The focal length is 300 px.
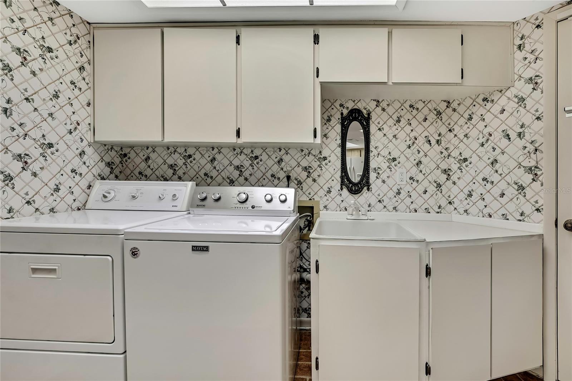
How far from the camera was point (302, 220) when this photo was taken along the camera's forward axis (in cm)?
230

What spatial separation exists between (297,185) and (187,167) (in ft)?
2.86

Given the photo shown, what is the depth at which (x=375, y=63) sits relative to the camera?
1.84 metres

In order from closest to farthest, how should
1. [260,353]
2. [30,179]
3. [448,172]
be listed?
1. [260,353]
2. [30,179]
3. [448,172]

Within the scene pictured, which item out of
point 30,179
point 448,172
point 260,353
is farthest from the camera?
point 448,172

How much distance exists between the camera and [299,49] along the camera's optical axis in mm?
1858

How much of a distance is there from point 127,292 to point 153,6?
1.56m

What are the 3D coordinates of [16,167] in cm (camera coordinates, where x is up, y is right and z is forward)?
(12, -140, 154)

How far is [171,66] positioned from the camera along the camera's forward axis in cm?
191

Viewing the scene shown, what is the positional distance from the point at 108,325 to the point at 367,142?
195 centimetres

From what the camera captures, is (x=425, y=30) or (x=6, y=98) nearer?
(x=6, y=98)

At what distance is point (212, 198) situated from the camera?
6.73 feet

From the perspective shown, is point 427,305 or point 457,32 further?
point 457,32

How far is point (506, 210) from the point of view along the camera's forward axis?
1.88 metres

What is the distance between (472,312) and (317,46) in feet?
5.72

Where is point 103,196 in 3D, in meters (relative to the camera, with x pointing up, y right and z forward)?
(-0.04, -1.23, 2.00)

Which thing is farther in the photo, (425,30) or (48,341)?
(425,30)

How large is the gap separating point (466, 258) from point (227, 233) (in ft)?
3.94

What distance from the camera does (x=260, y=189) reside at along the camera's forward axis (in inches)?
80.3

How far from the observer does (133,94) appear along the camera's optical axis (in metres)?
1.93

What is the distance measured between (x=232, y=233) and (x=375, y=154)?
140 cm

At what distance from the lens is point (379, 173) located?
227cm

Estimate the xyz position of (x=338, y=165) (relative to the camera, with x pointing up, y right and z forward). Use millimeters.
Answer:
(191, 401, 2289)
